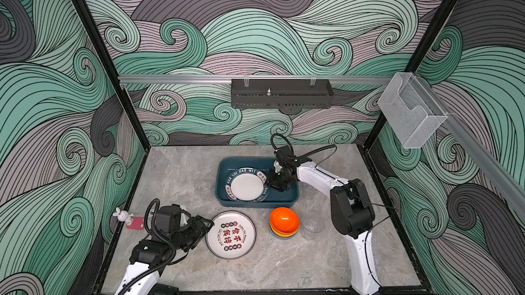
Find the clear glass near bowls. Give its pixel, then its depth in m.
(313, 226), 0.939 m
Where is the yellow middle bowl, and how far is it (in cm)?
(277, 233), 86.7 cm
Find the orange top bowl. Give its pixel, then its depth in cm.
(284, 220), 91.7 cm
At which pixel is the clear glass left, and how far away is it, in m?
(201, 183), 1.048 m
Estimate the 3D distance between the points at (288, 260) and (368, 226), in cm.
36.4
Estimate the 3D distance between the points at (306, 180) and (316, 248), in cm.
32.4
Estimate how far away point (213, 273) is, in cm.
83.1
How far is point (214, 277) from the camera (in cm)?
82.4
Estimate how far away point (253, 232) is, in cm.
91.1
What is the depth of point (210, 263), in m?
0.849
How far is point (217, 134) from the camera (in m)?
1.246
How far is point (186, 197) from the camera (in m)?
1.036
